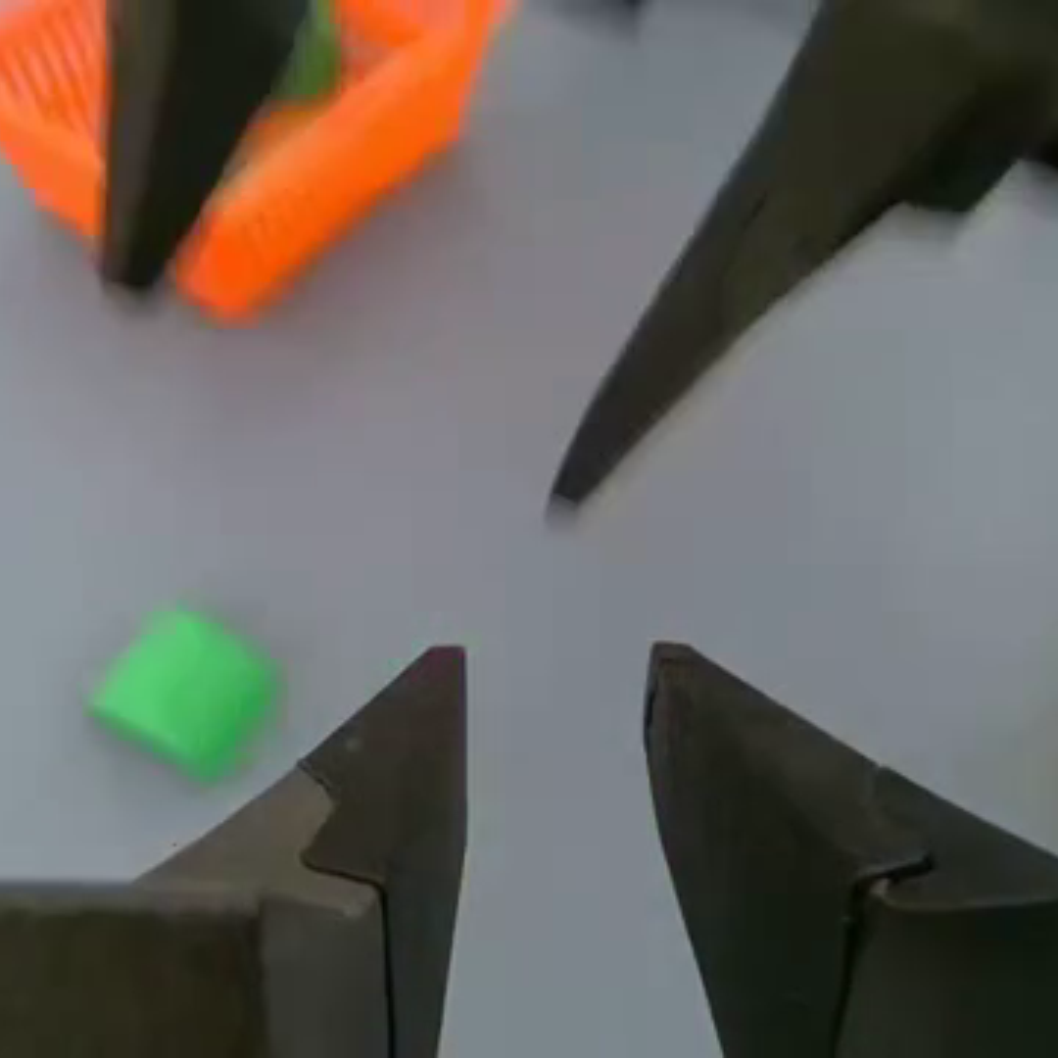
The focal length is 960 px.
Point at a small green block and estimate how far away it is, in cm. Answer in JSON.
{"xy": [186, 692], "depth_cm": 23.2}
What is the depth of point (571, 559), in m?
0.272
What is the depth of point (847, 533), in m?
0.284
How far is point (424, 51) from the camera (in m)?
0.293
